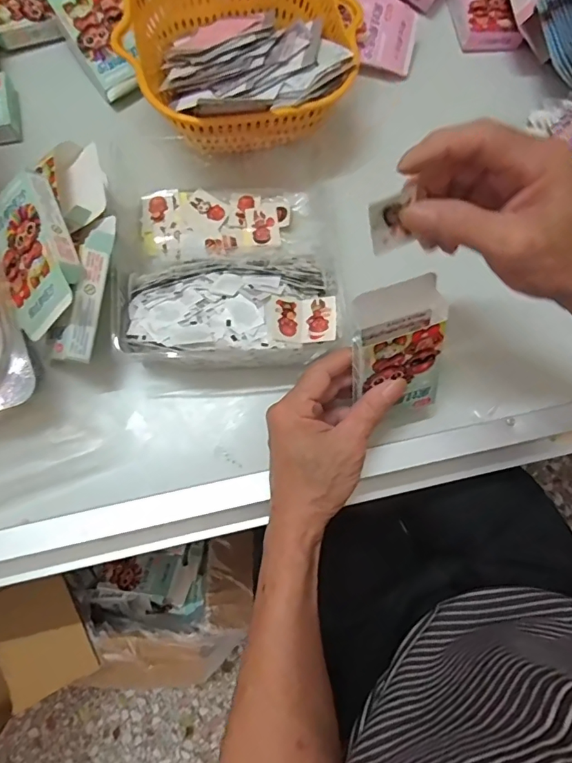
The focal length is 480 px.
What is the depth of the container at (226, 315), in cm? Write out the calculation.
Endpoints: (112, 315), (339, 308)
Real size ≈ 19.6 cm
Size in the image = √((339 - 112)² + (315 - 308)²) = 227 px
Depth = focal length × real size / size in the image = 480 × 19.6 / 227 = 41.4 cm
